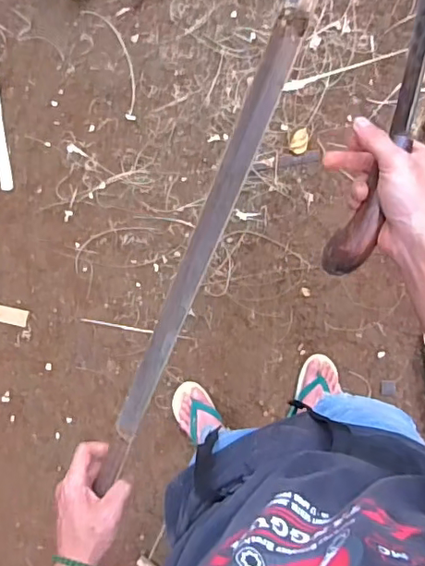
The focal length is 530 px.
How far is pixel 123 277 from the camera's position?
5.008 ft

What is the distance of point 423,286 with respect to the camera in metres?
0.46

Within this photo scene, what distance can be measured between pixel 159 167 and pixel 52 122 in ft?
1.19

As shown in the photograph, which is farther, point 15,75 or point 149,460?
point 15,75

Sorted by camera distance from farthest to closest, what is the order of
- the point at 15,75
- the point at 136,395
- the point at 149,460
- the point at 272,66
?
the point at 15,75, the point at 149,460, the point at 136,395, the point at 272,66

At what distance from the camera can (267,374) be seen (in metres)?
1.47

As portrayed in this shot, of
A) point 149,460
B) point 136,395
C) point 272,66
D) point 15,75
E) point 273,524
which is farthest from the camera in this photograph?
point 15,75

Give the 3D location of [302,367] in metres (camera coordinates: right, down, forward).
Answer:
(0.245, 0.230, 1.457)

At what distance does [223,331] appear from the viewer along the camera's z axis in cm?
148.6

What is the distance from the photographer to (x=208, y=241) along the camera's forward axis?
19.88 inches

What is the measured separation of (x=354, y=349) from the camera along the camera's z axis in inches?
57.73

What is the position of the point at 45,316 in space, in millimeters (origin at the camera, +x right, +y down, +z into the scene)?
(-478, 95, 1505)

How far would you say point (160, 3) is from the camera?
5.333 ft

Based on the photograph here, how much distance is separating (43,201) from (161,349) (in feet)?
3.77

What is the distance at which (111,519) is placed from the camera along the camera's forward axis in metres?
0.54

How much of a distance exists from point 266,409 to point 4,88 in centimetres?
122.9

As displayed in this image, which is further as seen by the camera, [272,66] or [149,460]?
[149,460]

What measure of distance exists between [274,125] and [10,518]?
1.35 m

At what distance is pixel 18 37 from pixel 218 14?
24.24 inches

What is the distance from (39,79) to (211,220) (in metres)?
1.34

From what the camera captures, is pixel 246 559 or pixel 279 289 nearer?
pixel 246 559

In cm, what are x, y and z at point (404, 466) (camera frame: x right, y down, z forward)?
(19.6, 18.9, 55.1)

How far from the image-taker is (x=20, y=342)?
1499 millimetres
